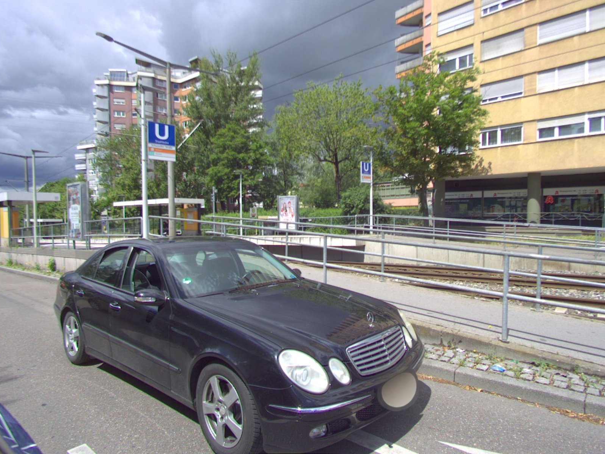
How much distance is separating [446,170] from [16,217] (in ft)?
82.8

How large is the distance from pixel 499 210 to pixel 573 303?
73.9 ft

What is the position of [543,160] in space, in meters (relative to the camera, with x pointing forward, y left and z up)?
(22.44, -14.22, 3.77)

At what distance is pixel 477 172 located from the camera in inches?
985

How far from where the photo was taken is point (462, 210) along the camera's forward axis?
29141 mm

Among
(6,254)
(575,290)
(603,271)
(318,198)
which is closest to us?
(575,290)

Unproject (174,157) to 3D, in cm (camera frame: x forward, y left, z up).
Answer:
(964, 329, 173)

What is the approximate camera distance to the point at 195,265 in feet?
15.3

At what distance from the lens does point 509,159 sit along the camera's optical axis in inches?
932

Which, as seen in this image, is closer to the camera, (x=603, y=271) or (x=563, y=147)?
(x=603, y=271)

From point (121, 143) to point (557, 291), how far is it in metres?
66.8

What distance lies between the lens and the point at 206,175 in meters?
57.6

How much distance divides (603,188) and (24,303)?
29.5m

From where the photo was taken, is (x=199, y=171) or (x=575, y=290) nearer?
(x=575, y=290)

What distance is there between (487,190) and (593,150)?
7524 mm

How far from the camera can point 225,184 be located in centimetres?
4785

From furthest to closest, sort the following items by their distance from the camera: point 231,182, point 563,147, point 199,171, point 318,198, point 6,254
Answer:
point 199,171 > point 318,198 > point 231,182 > point 563,147 > point 6,254

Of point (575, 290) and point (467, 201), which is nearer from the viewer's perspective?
point (575, 290)

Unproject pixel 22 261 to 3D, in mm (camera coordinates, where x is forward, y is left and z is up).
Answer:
(16952, 12703, -1513)

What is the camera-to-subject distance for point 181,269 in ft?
18.2

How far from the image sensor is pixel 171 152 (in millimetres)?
9589

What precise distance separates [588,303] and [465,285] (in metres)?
2.47

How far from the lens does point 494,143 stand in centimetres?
2473
